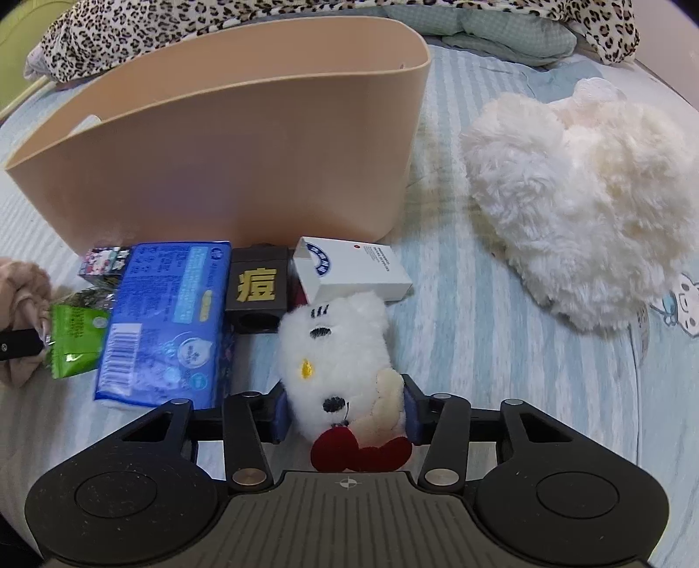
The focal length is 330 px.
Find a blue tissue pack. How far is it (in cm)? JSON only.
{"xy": [168, 346], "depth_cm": 13.7}
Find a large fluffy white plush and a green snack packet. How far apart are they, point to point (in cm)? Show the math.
Large fluffy white plush: pixel (338, 377), depth ~ 12.5 cm
Green snack packet: pixel (78, 330), depth ~ 14.3 cm
Difference in the image plane ~ 15.5 cm
Depth difference = 14.3 - 12.5 = 1.8 cm
Total distance = sqrt(difference in the image plane**2 + depth difference**2) = sqrt(15.5**2 + 1.8**2) = 15.6 cm
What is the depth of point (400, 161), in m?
0.150
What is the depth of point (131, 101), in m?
0.240
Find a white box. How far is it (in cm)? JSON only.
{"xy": [333, 269], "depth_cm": 15.9}
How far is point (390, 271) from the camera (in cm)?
17.7
